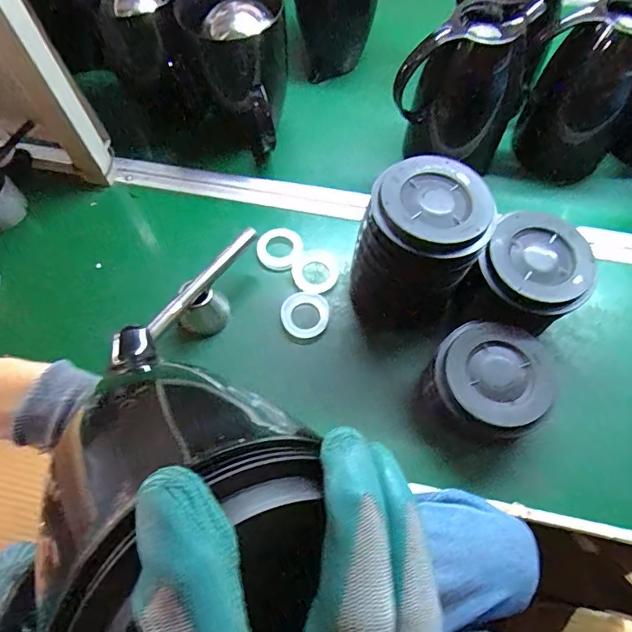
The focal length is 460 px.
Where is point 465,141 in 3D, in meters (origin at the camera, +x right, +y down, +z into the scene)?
(0.202, -0.237, 0.628)

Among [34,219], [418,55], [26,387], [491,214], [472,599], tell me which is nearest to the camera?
[26,387]

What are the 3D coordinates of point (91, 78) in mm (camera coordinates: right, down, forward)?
(-357, -378, 738)

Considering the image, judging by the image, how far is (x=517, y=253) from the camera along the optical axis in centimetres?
49.2

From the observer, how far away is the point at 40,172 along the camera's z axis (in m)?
0.678

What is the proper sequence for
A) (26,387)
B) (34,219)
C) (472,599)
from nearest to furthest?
(26,387)
(472,599)
(34,219)

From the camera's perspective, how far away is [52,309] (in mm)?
667

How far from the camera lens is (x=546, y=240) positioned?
496 millimetres

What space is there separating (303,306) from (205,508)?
0.454 meters

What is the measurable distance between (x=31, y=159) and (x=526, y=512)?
786 mm

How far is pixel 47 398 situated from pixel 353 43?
686mm

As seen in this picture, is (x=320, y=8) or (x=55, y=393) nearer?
(x=55, y=393)

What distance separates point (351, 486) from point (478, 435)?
414mm

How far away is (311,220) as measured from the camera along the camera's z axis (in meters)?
0.649

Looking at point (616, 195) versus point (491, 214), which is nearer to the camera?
point (491, 214)

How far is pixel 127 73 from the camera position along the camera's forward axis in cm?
71.7

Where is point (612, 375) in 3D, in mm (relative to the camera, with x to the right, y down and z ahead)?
(342, 69, 535)

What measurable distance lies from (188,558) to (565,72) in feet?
2.225

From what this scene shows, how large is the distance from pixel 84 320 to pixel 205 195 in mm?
258

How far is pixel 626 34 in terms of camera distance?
51.5cm

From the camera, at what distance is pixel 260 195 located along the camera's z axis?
0.666 meters

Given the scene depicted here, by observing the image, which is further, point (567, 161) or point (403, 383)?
point (567, 161)

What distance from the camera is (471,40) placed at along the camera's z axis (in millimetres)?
520
